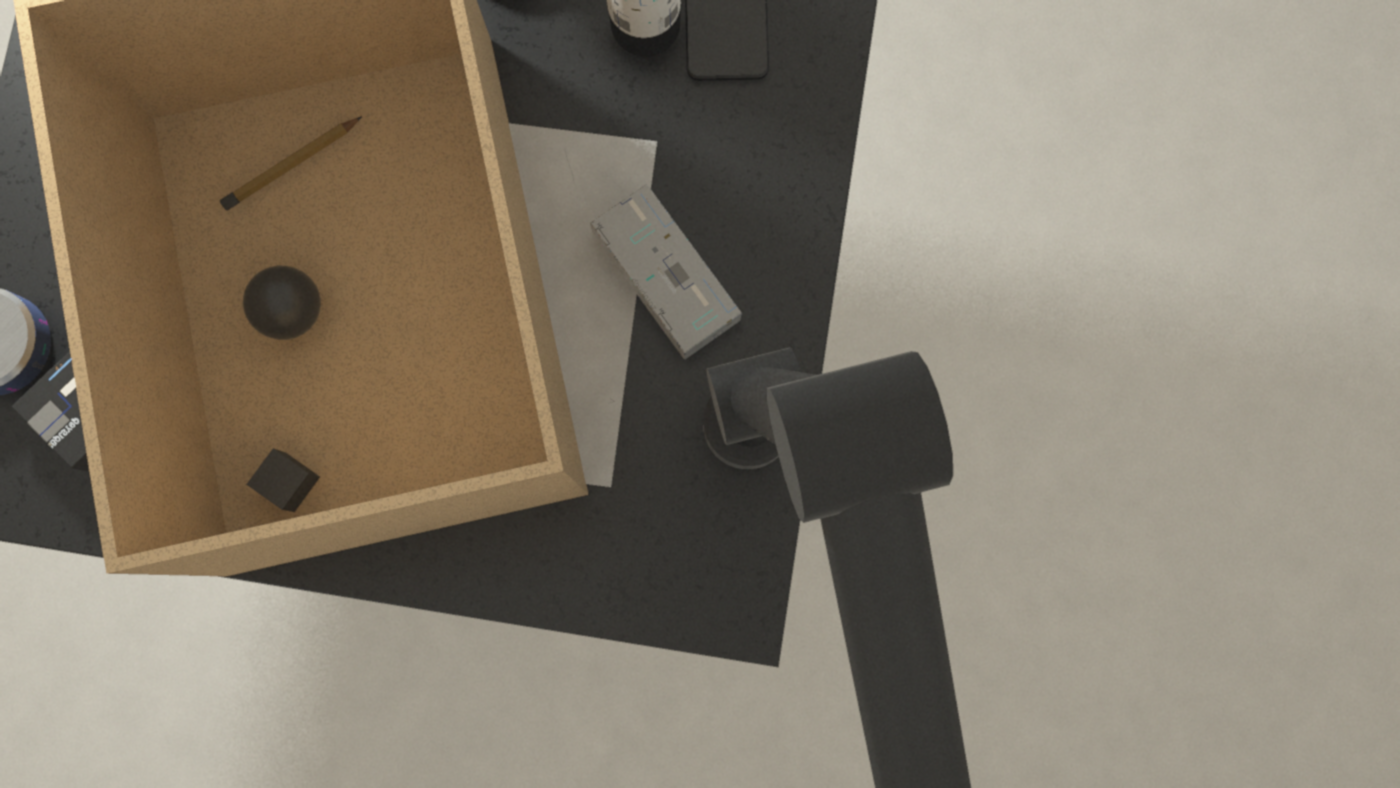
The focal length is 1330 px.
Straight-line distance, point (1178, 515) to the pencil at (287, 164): 51.5 in.
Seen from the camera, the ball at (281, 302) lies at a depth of 41.1 in.
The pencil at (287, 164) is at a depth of 43.7 in.
